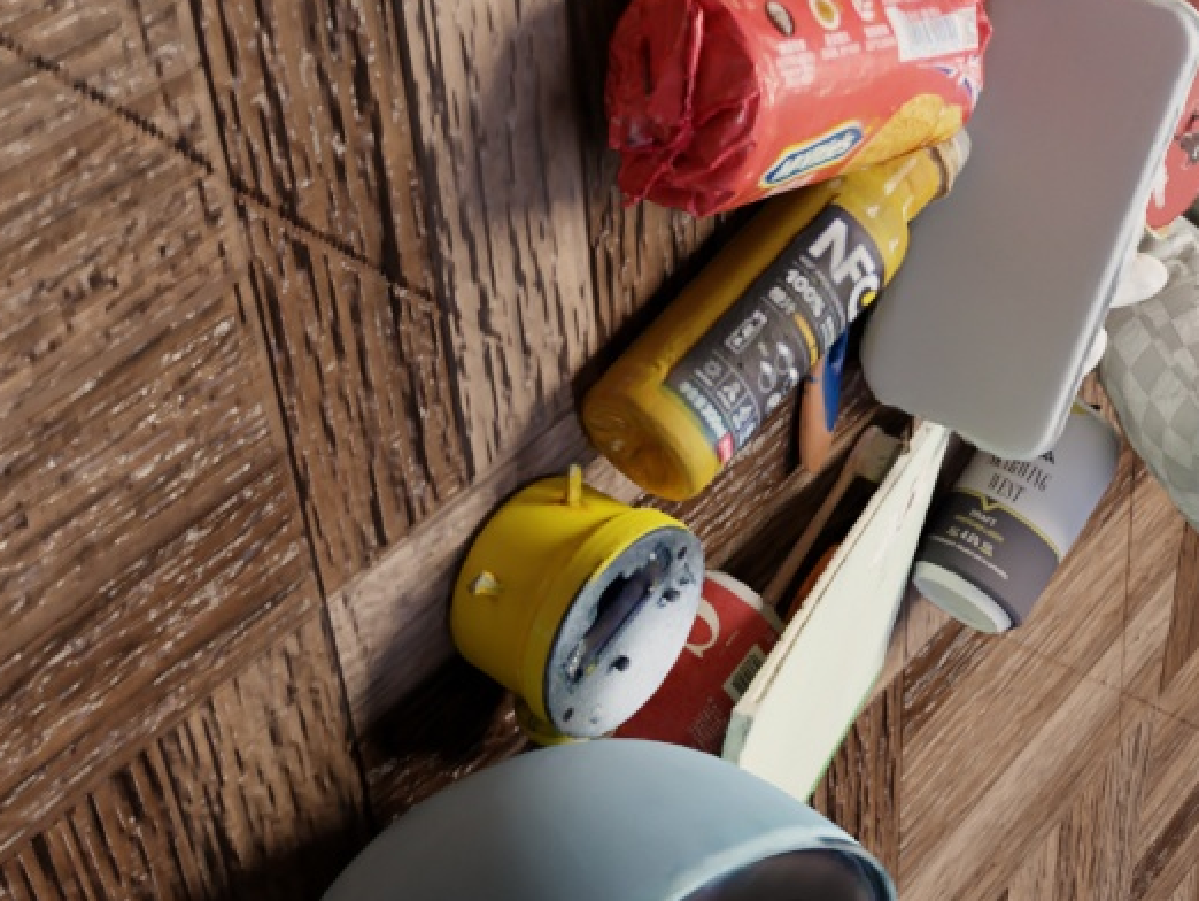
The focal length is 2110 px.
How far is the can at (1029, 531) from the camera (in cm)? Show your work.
Edges: (1086, 404), (949, 616)
True size: about 12.5 cm
Size in pixels = sqrt((1086 - 949)^2 + (616 - 404)^2) = 252 px
Depth = focal length * true size / size in pixels = 2110 * 12.5 / 252 = 104.7 cm
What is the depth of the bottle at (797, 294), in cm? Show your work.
Edges: (961, 133), (629, 480)
True size: about 17.7 cm
Size in pixels = sqrt((961 - 629)^2 + (480 - 133)^2) = 480 px
Depth = focal length * true size / size in pixels = 2110 * 17.7 / 480 = 77.8 cm
